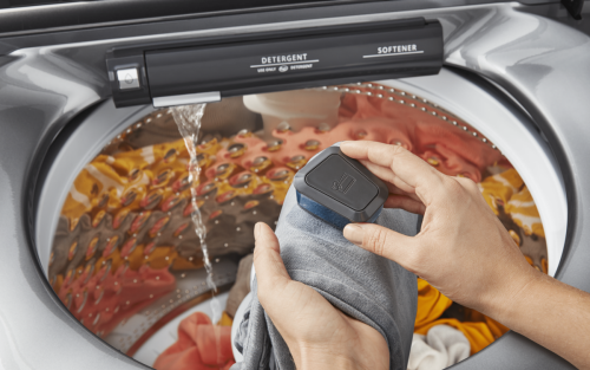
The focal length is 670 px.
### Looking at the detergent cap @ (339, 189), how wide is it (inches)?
approximately 2.6 in

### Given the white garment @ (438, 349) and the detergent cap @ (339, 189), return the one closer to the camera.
the detergent cap

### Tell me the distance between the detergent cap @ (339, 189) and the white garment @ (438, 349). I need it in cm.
approximately 35.1 cm

